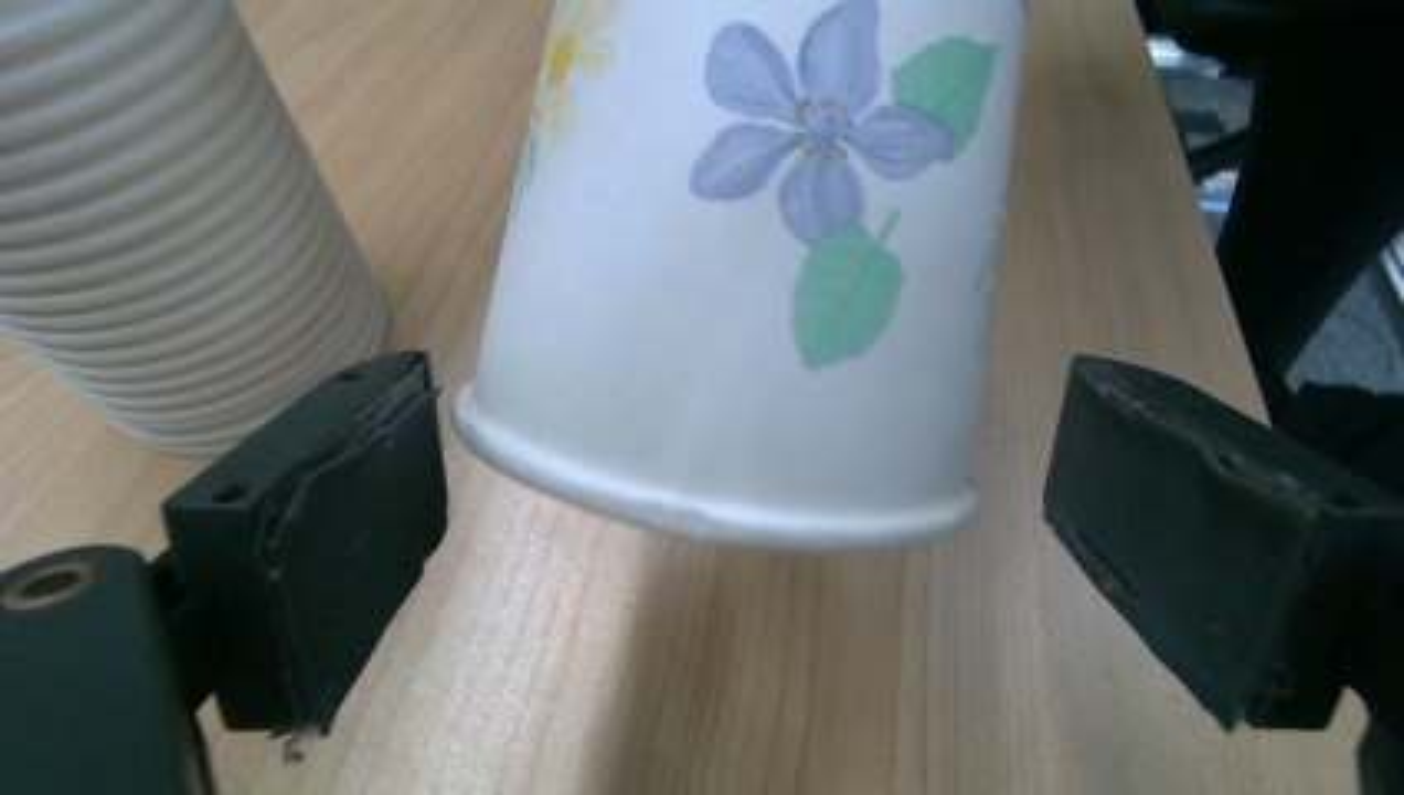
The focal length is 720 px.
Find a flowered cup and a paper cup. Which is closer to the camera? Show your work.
Flowered cup: pixel (723, 389), depth ≈ 7.6 cm
Paper cup: pixel (193, 296), depth ≈ 14.2 cm
Depths: 7.6 < 14.2
Closer: flowered cup
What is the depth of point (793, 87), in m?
0.072
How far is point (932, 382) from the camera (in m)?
0.081
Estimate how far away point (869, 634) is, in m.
0.149
